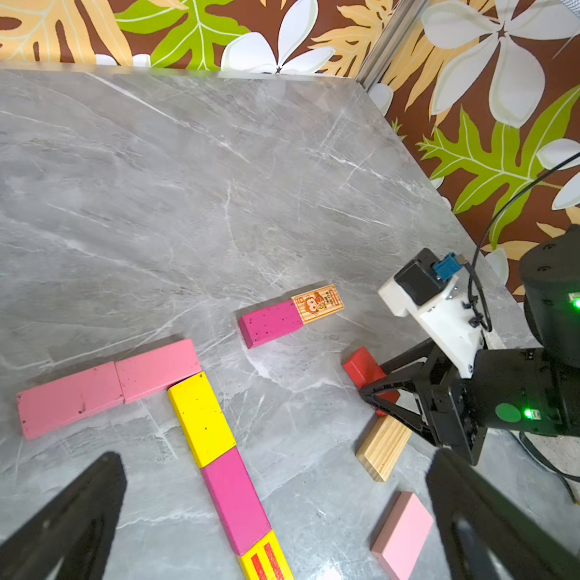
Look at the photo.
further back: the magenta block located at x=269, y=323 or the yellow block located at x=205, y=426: magenta block
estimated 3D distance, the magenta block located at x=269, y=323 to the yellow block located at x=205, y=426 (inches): 4.1
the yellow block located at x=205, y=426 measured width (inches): 1.2
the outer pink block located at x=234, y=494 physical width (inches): 1.2
